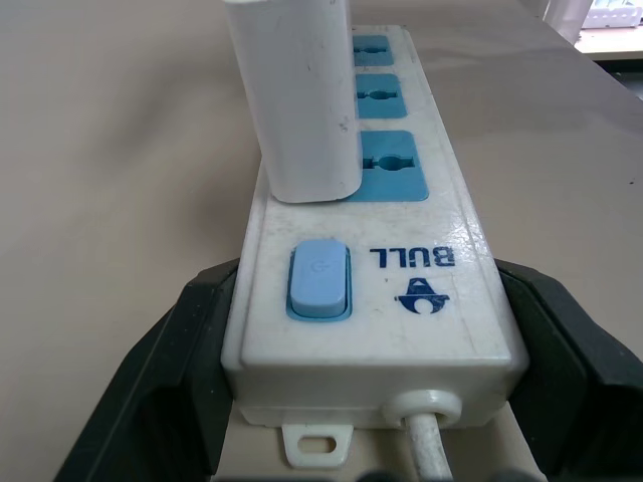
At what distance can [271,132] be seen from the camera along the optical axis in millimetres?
87

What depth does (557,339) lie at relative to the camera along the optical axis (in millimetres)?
67

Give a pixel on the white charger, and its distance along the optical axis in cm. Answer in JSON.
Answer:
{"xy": [296, 94], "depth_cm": 8.0}

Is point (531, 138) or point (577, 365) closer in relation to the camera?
point (577, 365)

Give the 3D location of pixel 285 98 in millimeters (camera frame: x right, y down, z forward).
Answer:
(-7, -29, 81)

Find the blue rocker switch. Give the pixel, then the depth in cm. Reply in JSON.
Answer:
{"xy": [319, 279], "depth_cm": 8.1}

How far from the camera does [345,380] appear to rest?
0.08 metres

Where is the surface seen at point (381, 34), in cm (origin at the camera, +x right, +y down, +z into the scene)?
(2.7, -9.3, 17.7)

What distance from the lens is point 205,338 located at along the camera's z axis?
69mm

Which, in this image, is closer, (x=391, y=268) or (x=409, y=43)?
(x=391, y=268)

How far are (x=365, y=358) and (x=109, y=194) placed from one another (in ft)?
0.42

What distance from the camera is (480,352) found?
72 millimetres

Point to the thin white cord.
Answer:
(425, 446)

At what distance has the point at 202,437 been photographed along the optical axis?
0.07 metres

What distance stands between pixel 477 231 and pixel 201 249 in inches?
3.40

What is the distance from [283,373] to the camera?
0.07 metres

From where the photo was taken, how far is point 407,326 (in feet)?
0.25

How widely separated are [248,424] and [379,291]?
0.05 metres

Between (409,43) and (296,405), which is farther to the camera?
(409,43)
